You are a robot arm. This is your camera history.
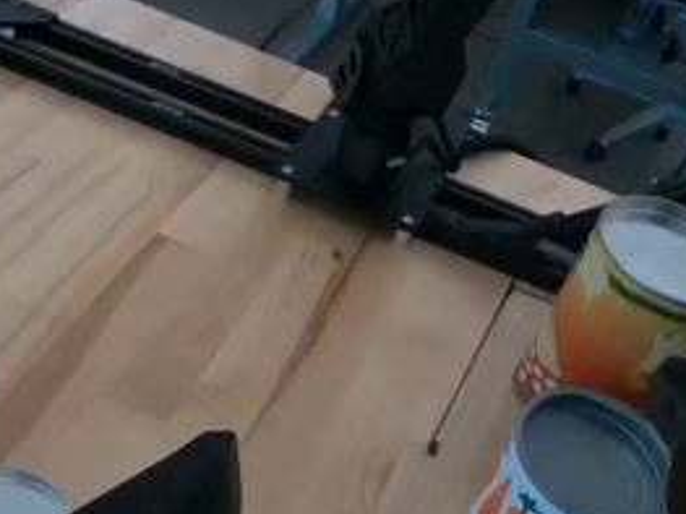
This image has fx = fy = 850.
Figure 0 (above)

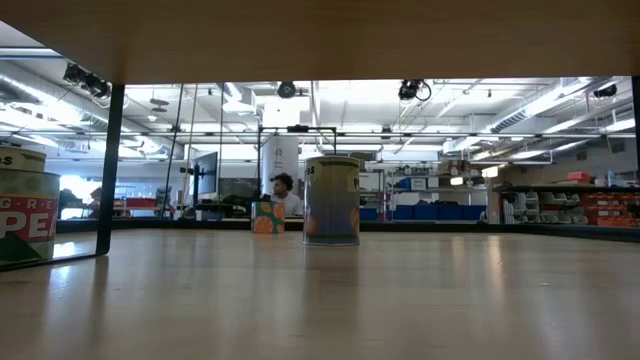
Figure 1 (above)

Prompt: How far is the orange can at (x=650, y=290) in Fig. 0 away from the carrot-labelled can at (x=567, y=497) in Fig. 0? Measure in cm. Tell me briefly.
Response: Close to 8.9 centimeters.

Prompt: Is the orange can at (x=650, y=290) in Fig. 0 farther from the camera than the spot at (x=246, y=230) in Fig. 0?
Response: No

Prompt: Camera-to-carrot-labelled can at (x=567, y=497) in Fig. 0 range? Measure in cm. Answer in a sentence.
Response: The carrot-labelled can at (x=567, y=497) in Fig. 0 sits about 29.2 centimeters away.

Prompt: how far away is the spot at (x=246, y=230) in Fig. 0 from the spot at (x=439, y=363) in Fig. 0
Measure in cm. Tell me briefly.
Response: Around 18.9 centimeters.

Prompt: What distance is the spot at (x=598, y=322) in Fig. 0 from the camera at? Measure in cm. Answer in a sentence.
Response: That's 34.5 centimeters.

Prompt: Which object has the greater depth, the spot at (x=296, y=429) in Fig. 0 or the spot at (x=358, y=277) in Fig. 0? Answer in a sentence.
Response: The spot at (x=358, y=277) in Fig. 0, it's more distant.

